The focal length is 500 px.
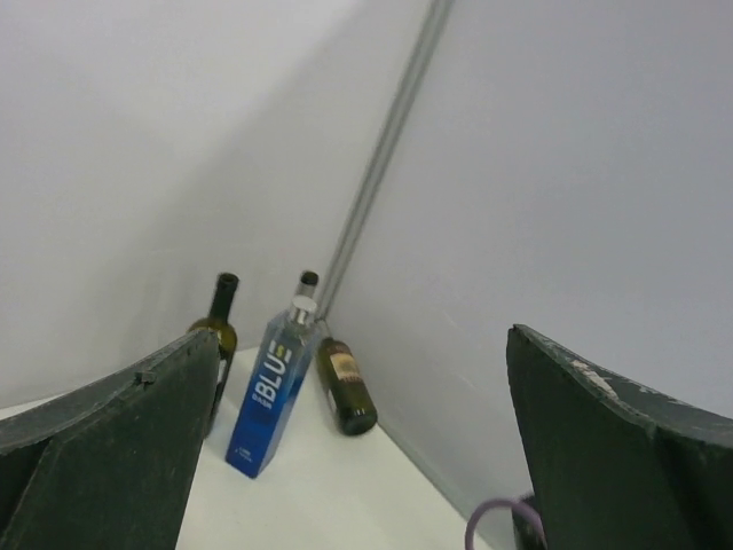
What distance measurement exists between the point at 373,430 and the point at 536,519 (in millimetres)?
566

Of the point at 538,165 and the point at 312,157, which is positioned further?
the point at 312,157

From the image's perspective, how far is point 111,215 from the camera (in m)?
0.676

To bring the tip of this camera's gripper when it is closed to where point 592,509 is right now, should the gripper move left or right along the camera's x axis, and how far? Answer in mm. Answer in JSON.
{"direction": "right", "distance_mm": 44}

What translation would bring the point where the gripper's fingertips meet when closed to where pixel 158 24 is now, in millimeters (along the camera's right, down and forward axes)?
(-244, -315, 432)

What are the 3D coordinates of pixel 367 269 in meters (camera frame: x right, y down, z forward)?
(0.001, -0.011, 1.017)

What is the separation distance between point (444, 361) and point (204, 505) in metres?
0.462

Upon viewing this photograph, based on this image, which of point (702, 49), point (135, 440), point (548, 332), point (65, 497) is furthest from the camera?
point (548, 332)

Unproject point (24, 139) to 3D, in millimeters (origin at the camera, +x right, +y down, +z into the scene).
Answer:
(-387, -154, 556)

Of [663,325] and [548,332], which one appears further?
[548,332]

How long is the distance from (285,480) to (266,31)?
662mm

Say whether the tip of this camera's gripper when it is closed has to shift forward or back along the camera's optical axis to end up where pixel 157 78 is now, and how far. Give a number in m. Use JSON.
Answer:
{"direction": "forward", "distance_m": 0.465}

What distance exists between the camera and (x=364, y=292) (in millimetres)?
1028

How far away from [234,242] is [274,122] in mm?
214

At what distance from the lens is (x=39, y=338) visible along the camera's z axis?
70.4cm

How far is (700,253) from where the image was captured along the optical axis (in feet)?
2.051

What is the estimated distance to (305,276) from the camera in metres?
0.746

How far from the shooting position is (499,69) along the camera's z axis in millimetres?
779

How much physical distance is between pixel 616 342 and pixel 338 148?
1.801 feet

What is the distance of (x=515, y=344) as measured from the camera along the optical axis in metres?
0.140

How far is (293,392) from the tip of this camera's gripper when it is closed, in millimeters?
577

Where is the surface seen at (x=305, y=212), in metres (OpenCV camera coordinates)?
(-0.113, -0.115, 0.916)

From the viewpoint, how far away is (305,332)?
0.644m

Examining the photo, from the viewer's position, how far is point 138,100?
0.614 metres

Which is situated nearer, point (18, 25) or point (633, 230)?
point (18, 25)

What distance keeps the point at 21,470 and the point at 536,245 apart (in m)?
0.774

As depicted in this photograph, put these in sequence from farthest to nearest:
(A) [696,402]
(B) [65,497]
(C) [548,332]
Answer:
(C) [548,332], (A) [696,402], (B) [65,497]
